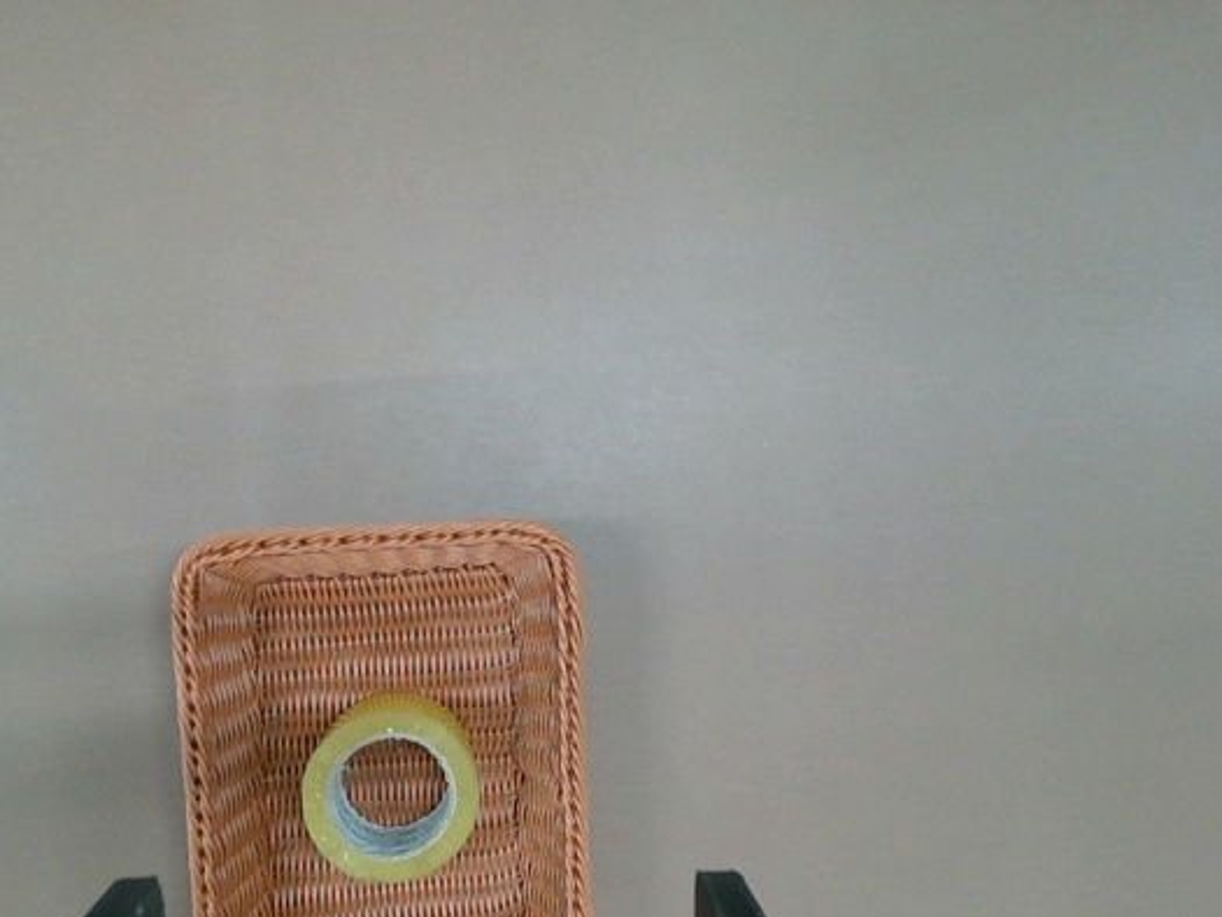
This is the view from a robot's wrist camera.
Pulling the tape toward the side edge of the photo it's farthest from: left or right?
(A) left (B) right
B
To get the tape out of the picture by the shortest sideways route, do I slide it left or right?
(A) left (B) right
A
